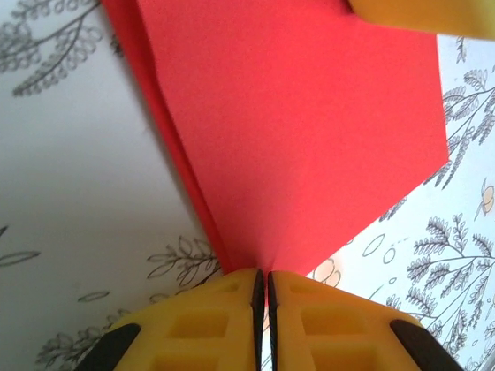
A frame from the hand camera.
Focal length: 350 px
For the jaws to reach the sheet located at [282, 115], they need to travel 0.4 cm to the right, 4.4 cm up and 1.3 cm forward.
